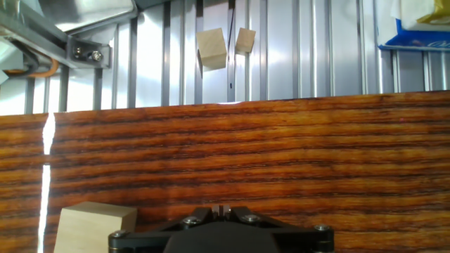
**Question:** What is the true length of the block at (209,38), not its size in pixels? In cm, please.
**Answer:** 4.7

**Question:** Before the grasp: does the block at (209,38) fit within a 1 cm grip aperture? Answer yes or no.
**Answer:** No.

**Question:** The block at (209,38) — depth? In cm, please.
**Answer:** 36.2

